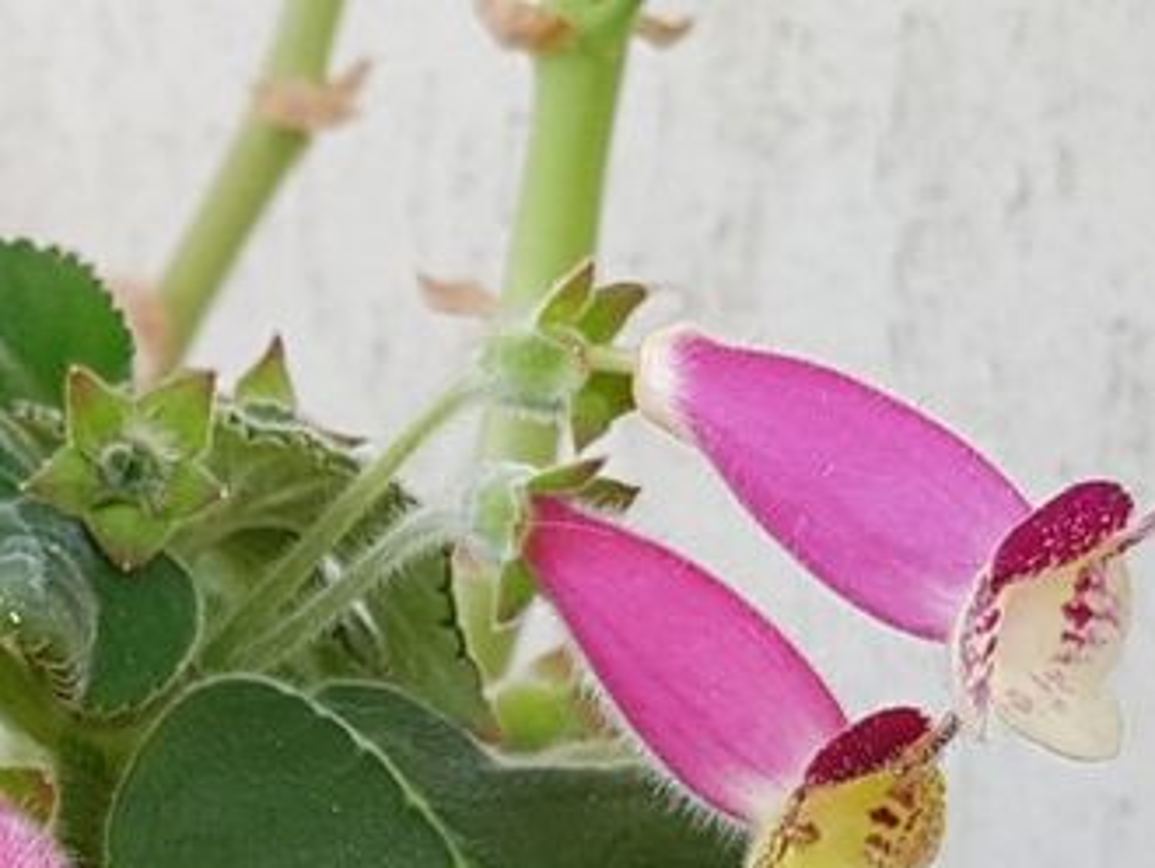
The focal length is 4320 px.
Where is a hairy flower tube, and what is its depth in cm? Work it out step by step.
Position in the image: (922, 526)
Endpoints: (649, 337), (1118, 701)
Span in the image = √((1118 - 649)² + (701 - 337)²) = 594 px
Actual span ≈ 3.0 cm
Depth = focal length · actual span / span in the image = 4320 · 3.0 / 594 = 21.8 cm
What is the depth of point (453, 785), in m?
0.230
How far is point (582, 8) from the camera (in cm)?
26.2
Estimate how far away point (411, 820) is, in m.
0.228
